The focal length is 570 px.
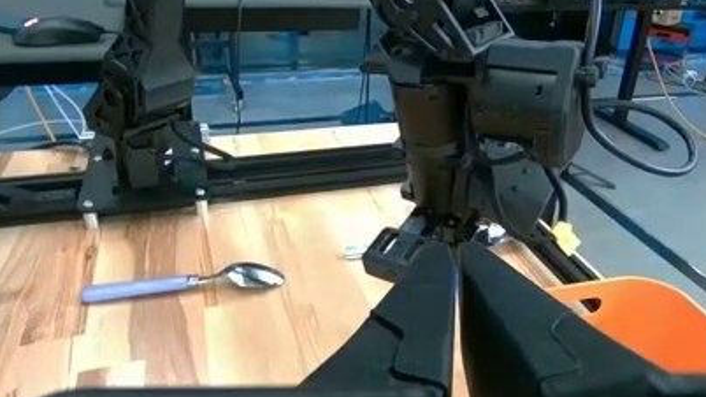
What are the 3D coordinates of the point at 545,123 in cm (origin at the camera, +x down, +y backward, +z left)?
(-4.6, -34.0, -11.8)

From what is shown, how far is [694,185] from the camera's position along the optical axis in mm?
2586

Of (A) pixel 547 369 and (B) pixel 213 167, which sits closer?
(A) pixel 547 369

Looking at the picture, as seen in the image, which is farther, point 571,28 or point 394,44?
point 571,28

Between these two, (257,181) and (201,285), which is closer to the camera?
(201,285)

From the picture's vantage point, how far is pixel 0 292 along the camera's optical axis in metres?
0.50

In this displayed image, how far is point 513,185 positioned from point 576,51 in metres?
0.11

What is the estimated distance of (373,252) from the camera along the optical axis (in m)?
0.42

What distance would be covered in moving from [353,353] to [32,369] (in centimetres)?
44.3

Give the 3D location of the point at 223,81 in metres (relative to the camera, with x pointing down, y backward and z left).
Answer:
(-0.690, -3.391, 0.751)

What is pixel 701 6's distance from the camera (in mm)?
4506

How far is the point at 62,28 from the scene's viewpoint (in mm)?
926

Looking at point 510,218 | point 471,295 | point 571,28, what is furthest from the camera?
point 571,28

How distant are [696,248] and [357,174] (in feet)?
6.46

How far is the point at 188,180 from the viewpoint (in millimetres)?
629

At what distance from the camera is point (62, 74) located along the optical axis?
2.997ft

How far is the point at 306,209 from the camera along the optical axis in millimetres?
634

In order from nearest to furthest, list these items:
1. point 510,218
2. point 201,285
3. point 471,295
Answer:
point 471,295, point 510,218, point 201,285

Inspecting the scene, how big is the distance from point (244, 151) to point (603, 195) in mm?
2145

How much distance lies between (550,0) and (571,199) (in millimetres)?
857

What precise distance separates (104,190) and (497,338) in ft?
1.99

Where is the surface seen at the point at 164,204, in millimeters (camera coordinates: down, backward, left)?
(6, -608, 194)

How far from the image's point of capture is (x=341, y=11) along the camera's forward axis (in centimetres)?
98.9
